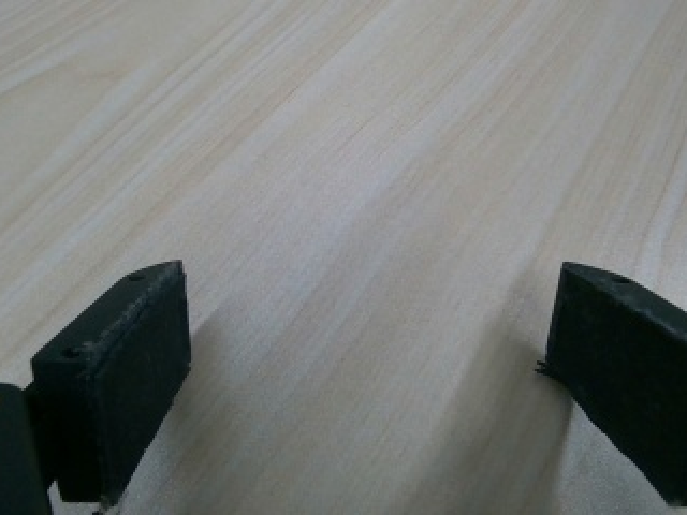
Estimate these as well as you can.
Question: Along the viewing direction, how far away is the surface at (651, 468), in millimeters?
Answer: Roughly 66 mm.

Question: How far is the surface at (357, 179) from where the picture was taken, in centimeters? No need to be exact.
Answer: Roughly 13 cm.

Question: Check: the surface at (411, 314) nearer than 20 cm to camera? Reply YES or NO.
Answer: YES.

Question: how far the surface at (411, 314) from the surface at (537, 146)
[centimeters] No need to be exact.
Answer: Roughly 7 cm.

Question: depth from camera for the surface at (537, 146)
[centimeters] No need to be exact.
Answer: Roughly 14 cm.

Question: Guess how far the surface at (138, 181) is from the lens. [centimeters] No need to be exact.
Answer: Roughly 13 cm.

